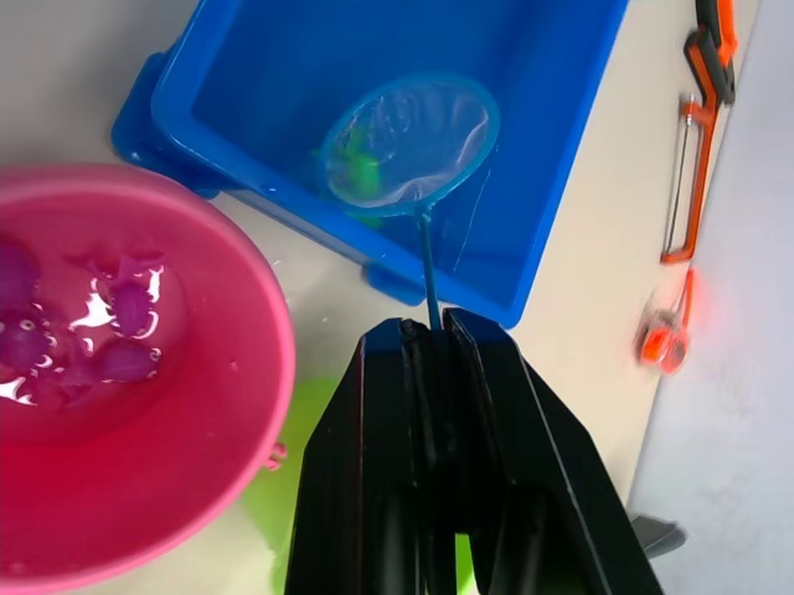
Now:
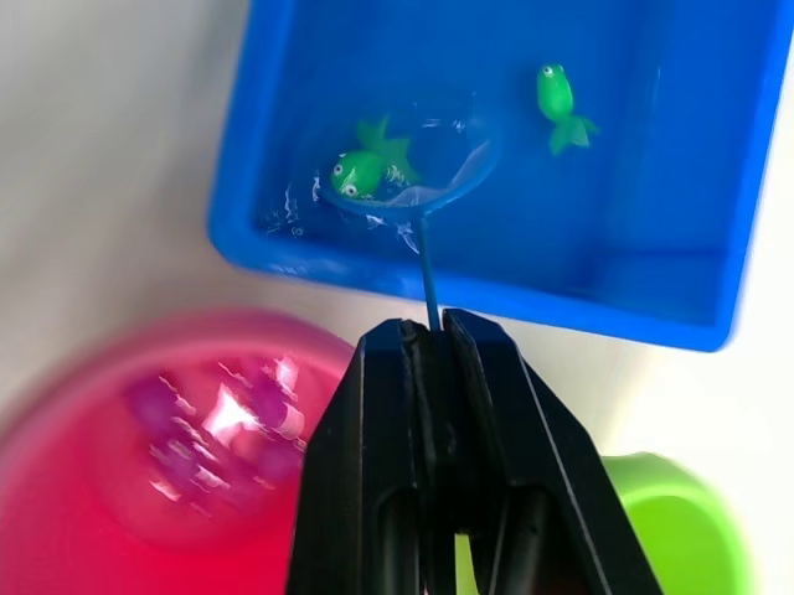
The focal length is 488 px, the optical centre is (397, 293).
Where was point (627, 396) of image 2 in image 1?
hidden
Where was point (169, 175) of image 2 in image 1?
[75, 100]
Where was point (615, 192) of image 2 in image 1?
[458, 214]
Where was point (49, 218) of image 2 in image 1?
out of view
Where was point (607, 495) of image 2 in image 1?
on the gripper
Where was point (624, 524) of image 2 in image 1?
on the gripper
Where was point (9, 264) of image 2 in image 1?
out of view
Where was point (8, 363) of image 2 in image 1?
out of view
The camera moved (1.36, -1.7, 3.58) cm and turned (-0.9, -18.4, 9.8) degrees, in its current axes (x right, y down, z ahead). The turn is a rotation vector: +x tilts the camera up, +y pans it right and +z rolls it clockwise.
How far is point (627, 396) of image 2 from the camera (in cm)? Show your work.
Match in image 1: hidden, so can't triangulate
Depth ≈ 25.0 cm
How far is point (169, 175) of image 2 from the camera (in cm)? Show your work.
Match in image 1: (75, 100)
Lens distortion: small
With the camera's turn undone = (75, 100) rotated by (0.9, 18.4, -9.8) degrees = (241, 157)
Parallax in x = 241 - 169 = 72 px
Pixels from centre = 241 - 397 = -156 px
Depth = (focal length * move right - pixels from centre * move ahead) / parallax = (488 * 1.36 - (-156) * 3.58) / 72 = (663.68 - (-558.48)) / 72 = 1222.16 / 72 = 17.0 cm
